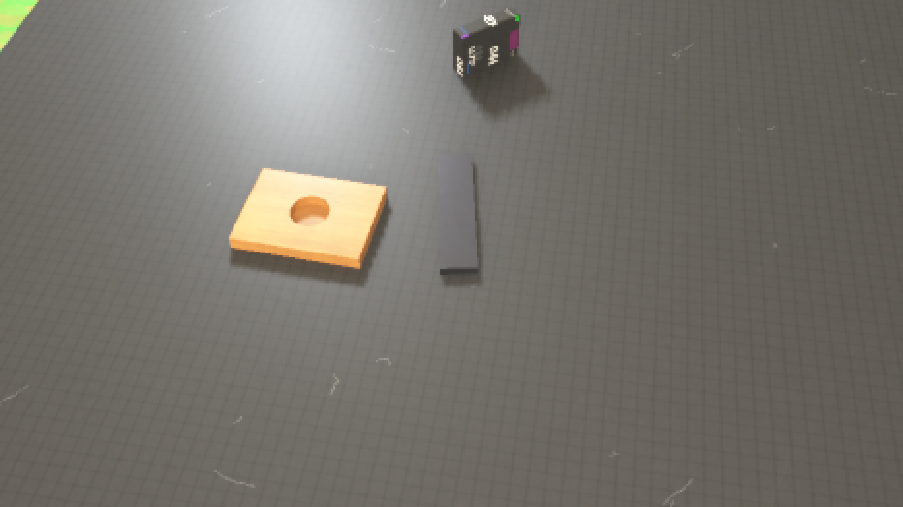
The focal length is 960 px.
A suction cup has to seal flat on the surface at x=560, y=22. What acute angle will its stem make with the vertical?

About 0 deg

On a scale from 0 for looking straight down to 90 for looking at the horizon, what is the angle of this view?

About 41 deg

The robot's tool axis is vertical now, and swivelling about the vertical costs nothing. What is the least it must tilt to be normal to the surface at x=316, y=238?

About 0 deg

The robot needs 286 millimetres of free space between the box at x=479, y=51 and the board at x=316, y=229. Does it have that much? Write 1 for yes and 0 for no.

0

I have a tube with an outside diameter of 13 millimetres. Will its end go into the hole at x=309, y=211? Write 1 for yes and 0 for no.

1

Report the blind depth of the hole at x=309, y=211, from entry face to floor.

About 7 millimetres

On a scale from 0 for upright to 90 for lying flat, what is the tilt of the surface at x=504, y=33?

About 0 deg

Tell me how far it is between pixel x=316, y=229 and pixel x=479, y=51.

About 205 millimetres

